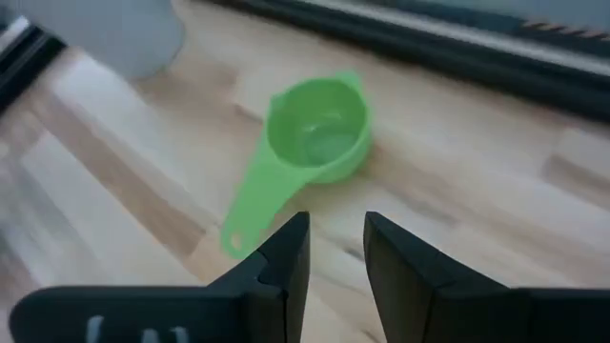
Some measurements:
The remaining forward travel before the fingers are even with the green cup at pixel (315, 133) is 13.5 centimeters.
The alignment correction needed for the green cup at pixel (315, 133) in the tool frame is 0.7 centimeters to the left and 0.2 centimeters up.
